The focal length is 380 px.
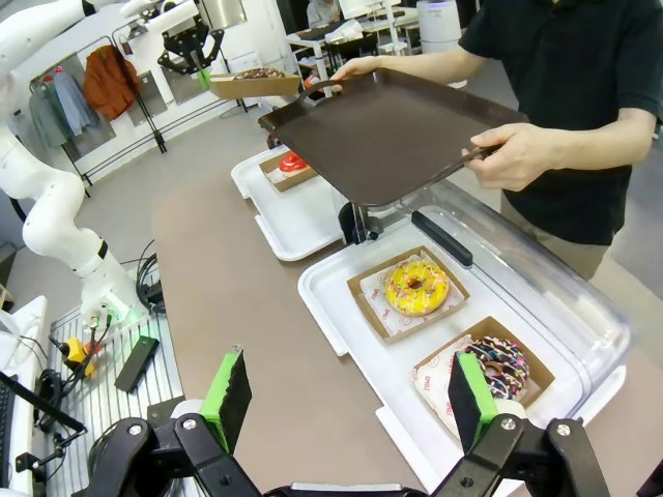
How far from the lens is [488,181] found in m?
0.417

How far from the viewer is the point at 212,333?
62.0 cm

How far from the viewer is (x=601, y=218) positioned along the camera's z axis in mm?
594

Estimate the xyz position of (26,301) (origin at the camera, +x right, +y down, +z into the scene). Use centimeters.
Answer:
(-243.9, 35.7, 227.5)

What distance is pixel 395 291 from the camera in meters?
0.556

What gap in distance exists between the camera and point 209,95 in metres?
3.721

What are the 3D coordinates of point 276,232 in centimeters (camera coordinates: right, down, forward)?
(-11.5, -5.0, 76.1)

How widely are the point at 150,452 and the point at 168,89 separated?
417.5 cm

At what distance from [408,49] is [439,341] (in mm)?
3459

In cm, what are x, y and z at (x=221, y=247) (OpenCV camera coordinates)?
(-23.8, -1.9, 78.1)

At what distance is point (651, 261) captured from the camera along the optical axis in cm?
141.5

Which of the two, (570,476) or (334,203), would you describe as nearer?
(570,476)

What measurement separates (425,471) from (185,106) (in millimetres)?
4135

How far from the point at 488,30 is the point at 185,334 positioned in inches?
31.09

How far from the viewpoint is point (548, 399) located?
0.398m

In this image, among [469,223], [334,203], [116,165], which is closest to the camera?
[469,223]

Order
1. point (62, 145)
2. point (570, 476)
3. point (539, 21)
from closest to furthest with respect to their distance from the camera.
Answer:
point (570, 476) < point (539, 21) < point (62, 145)

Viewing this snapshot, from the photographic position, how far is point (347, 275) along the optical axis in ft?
2.050

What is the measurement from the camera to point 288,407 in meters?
0.495

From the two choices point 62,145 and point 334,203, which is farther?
point 62,145

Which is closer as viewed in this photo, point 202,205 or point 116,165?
point 202,205

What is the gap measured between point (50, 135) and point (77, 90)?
0.513m

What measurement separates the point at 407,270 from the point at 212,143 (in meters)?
3.148
